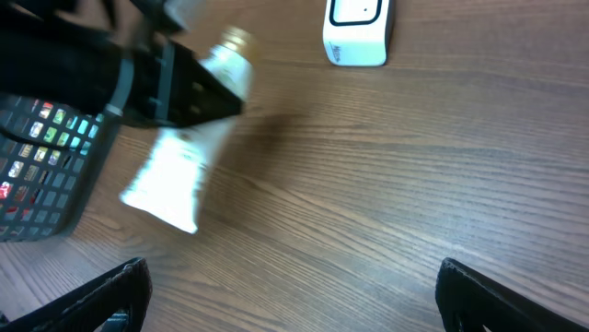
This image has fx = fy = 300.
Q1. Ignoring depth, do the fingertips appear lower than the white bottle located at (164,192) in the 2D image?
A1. Yep.

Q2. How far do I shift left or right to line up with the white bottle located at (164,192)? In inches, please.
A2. 5.1 inches to the left to line up with the white bottle located at (164,192).

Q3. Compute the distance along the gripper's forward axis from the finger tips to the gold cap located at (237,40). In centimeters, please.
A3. I'd say 28.0 centimeters.

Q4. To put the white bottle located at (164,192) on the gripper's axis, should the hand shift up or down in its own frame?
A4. To aim directly at the white bottle located at (164,192), the end effector must shift, in its own frame, down.

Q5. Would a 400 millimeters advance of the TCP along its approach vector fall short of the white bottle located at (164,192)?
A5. nope

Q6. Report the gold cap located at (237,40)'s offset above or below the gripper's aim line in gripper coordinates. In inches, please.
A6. The up/down offset of the gold cap located at (237,40) from the tool axis, in the gripper's own frame, is 2.4 inches up.

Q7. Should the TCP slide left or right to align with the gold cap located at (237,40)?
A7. Left, judging by the image.

